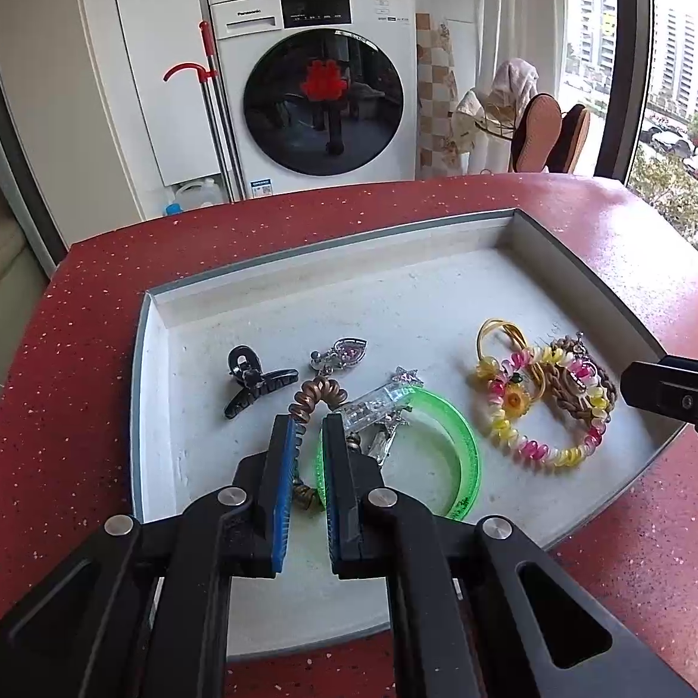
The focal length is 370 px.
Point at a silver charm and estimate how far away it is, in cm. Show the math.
Position in the image: (343, 353)
Edges: (309, 365), (366, 346)
Apparent size = sqrt((366 - 309)^2 + (365 - 346)^2) = 60 px
Actual size ≈ 3.4 cm
Distance from the camera = focal length * actual size / apparent size = 370 * 3.4 / 60 = 21.0 cm
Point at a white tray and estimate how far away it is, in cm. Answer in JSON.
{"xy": [426, 293], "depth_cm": 23.9}
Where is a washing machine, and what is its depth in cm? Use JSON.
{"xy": [325, 103], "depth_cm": 95.2}
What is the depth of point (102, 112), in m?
0.63
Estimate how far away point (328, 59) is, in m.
0.85
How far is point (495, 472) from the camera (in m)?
0.15
